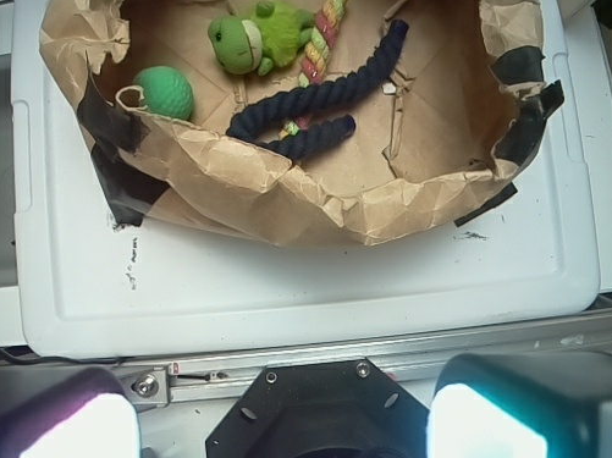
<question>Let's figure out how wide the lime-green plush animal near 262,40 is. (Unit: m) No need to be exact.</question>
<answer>Probably around 0.04m.</answer>
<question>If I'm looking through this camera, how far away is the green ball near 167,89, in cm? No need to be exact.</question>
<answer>Close to 26cm.</answer>
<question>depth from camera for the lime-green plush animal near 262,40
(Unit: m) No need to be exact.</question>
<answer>It's 0.25m away.</answer>
